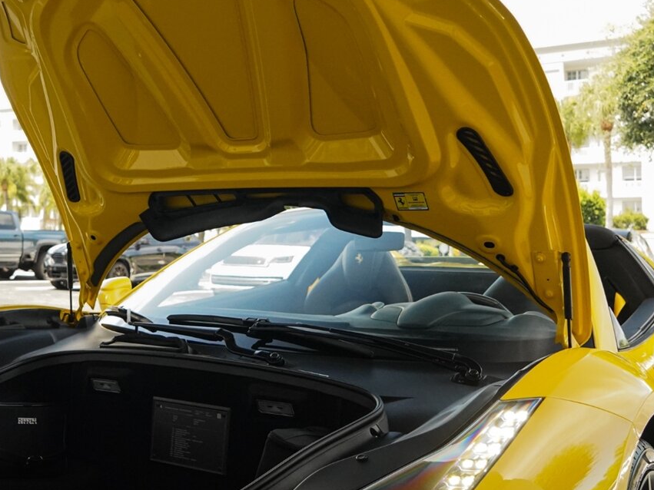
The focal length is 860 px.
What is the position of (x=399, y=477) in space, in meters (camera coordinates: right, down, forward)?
(0.13, 0.43, 1.64)

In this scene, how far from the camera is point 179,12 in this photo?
87.3 inches

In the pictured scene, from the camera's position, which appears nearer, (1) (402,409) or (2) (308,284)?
(1) (402,409)

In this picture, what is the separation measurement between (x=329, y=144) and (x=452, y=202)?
0.37 meters

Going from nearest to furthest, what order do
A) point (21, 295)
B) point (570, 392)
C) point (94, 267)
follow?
point (570, 392) < point (94, 267) < point (21, 295)

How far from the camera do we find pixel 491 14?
78.4 inches

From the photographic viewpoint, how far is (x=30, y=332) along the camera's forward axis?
297 centimetres

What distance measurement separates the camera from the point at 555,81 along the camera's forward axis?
60991mm

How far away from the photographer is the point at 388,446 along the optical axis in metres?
1.79

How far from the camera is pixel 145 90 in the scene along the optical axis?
2460mm

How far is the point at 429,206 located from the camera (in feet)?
7.89

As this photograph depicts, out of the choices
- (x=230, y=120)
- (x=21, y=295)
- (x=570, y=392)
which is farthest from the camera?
(x=21, y=295)

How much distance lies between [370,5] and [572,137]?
139 feet

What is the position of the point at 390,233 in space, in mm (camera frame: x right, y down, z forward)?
(230, -44, 3153)

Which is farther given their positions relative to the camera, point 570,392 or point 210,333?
point 210,333

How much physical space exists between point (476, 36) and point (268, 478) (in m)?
1.10

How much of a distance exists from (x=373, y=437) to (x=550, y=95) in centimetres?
91

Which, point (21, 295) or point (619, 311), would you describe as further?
point (21, 295)

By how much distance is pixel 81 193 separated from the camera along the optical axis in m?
2.77

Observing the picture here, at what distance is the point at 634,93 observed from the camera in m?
24.0

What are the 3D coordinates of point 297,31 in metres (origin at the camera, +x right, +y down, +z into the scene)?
(-0.08, -0.54, 2.17)

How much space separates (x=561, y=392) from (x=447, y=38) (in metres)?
0.85

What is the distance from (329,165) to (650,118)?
78.3 feet
